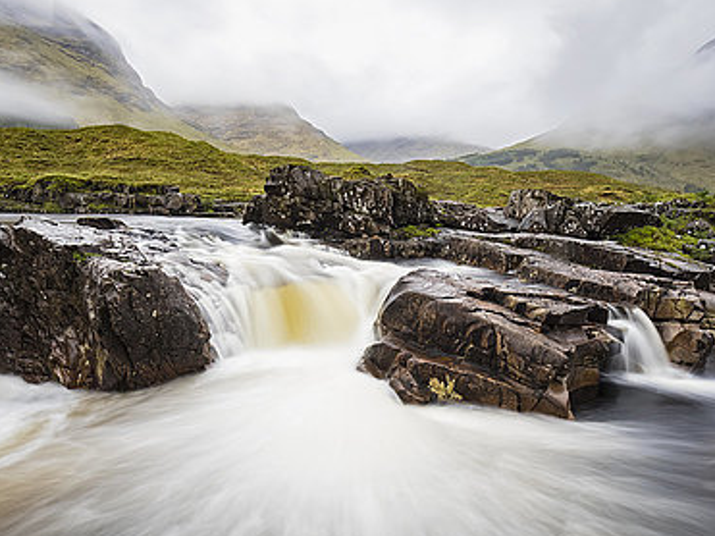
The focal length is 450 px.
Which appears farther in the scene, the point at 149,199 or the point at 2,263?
the point at 149,199

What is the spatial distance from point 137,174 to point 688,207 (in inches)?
2998

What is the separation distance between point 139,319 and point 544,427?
6892 mm

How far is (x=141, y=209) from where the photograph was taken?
40857 millimetres

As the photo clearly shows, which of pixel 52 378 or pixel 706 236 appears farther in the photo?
pixel 706 236

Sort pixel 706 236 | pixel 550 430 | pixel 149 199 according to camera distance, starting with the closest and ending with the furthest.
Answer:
pixel 550 430 → pixel 706 236 → pixel 149 199

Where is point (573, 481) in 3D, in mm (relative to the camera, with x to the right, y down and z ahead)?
(2763, 2743, 5917)

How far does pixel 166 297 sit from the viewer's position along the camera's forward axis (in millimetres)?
8027

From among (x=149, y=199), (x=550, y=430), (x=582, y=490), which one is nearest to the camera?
(x=582, y=490)

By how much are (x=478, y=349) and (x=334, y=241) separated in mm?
13742

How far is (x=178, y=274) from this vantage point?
10316 mm

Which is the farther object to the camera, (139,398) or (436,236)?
(436,236)

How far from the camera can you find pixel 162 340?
812 centimetres

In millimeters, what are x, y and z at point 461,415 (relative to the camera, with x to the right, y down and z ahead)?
(1653, 2368, 7311)

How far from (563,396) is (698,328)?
206 inches

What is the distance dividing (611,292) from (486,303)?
4.47 meters

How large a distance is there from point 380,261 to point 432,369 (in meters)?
11.0

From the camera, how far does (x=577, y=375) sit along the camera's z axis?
27.1 feet

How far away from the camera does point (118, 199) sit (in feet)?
140

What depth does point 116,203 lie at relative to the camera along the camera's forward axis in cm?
4249

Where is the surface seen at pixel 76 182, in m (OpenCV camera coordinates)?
(-31.32, -9.50, 49.10)

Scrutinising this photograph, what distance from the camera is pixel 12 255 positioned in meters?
8.10

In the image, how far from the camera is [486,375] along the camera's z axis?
7.64m
